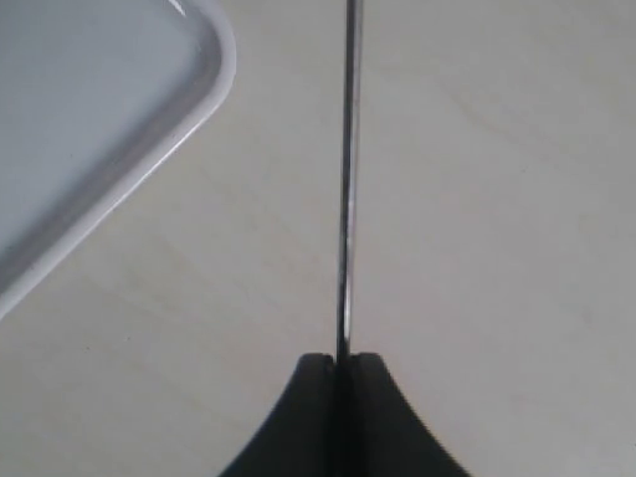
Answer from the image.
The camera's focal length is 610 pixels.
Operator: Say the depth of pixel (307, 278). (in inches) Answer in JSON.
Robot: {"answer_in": 10.0}
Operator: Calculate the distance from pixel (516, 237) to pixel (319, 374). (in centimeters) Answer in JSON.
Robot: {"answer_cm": 17.1}
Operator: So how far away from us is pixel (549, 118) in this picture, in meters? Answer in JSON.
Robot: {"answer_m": 0.253}
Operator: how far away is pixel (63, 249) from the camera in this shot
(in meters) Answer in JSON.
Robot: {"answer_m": 0.246}
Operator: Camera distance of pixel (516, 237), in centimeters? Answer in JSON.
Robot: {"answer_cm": 25.3}
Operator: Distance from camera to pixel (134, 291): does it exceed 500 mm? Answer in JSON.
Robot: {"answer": false}
